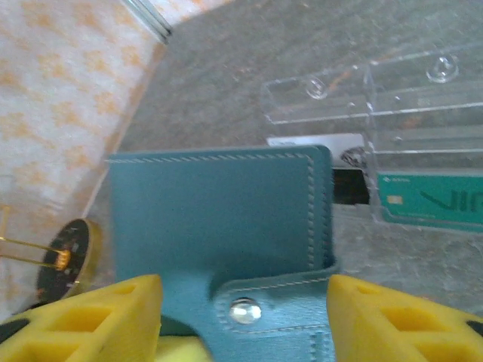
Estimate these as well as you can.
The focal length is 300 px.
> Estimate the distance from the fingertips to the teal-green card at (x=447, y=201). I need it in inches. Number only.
8.0
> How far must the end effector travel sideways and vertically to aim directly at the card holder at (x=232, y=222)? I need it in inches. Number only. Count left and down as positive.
0.2, -0.7
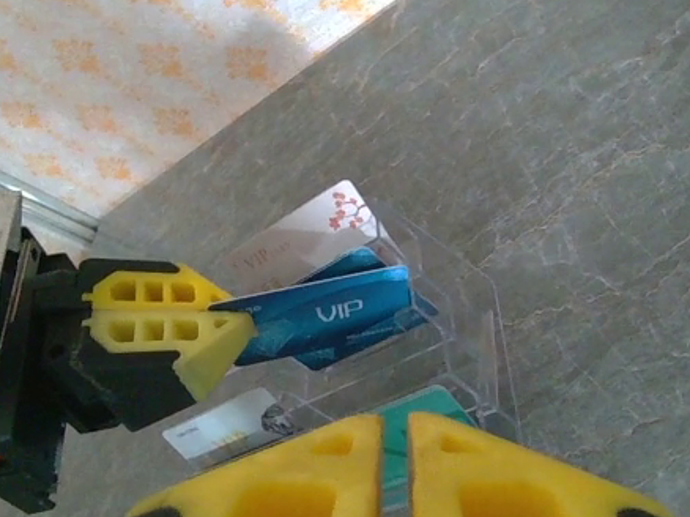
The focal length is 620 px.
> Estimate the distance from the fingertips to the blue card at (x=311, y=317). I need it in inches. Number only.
7.3
